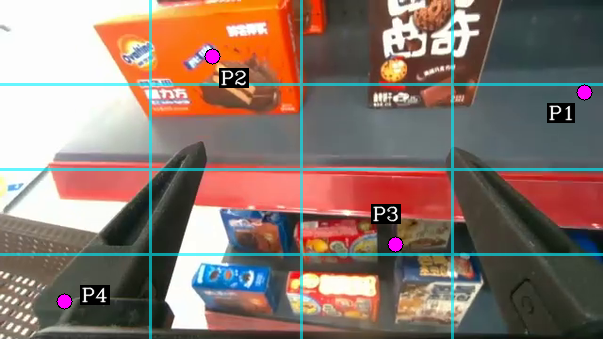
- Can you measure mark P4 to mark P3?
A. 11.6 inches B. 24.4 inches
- B. 24.4 inches
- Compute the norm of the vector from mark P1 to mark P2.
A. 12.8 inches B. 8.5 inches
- A. 12.8 inches
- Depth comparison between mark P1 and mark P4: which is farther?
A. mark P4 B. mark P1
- B. mark P1
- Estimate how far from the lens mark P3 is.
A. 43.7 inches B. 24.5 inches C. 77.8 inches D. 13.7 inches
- B. 24.5 inches
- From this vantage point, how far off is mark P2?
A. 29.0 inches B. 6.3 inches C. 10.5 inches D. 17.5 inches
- C. 10.5 inches
